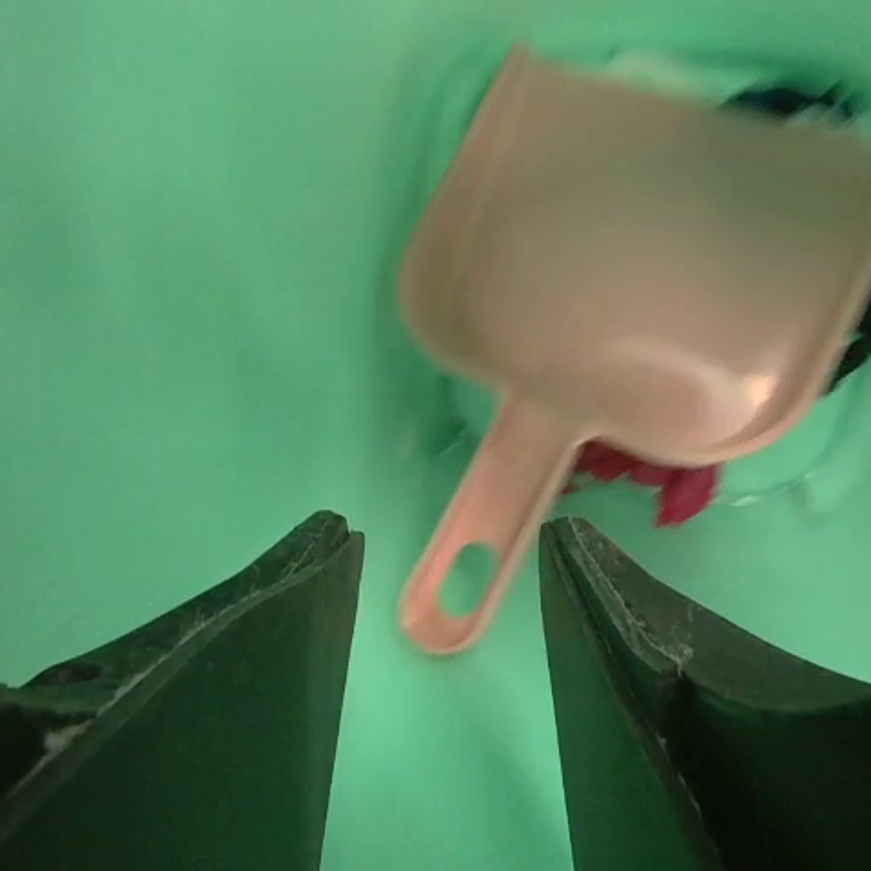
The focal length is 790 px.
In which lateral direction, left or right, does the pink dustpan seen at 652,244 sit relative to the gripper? Looks like right.
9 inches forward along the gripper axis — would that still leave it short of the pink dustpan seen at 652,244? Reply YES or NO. NO.
